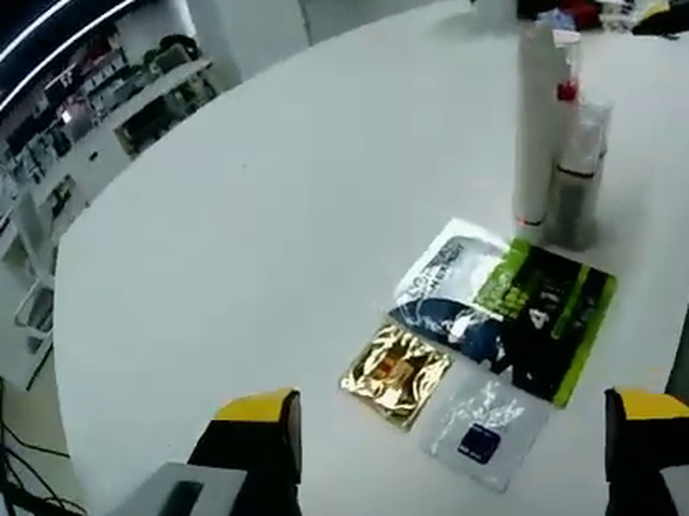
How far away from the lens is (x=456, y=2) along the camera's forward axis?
3.703ft

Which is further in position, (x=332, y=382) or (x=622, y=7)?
(x=622, y=7)

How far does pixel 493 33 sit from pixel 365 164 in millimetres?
627

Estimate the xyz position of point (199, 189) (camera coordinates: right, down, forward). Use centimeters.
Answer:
(-25.3, -10.9, 55.1)

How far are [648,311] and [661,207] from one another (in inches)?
5.24

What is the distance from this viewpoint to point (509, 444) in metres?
0.18

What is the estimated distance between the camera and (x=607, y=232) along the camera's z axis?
24.7 cm

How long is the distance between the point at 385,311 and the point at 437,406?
89mm

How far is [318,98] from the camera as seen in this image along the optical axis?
649 millimetres

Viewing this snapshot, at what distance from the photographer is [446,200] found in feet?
1.11

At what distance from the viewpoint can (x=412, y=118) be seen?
1.564 feet

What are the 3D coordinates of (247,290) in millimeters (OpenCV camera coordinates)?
(-103, 33, 353)

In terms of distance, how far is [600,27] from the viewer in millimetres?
632

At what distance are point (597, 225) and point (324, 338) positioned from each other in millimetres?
263

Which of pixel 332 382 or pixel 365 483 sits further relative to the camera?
pixel 332 382

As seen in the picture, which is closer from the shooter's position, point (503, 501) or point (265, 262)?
point (503, 501)

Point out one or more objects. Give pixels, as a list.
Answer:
- clear sachet (488, 425)

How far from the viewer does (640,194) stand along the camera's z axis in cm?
25.7
